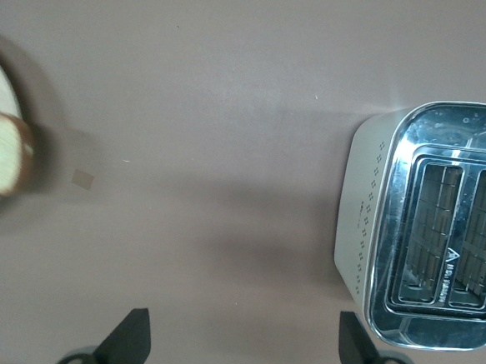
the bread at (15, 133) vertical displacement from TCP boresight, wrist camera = up: 11.8 cm
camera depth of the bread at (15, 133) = 42.0 cm
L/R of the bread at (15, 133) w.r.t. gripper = left
